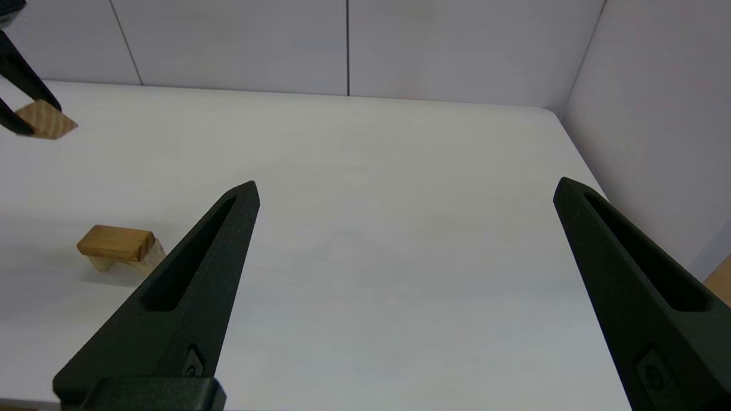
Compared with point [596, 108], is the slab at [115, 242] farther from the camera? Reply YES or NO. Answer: NO.
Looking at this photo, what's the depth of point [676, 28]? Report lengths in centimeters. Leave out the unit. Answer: 43.2
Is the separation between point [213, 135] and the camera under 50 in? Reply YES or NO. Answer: YES.
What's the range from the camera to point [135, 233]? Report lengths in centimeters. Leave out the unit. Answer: 37.0
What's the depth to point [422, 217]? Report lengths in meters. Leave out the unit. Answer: 0.455
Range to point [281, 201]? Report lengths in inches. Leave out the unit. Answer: 18.8
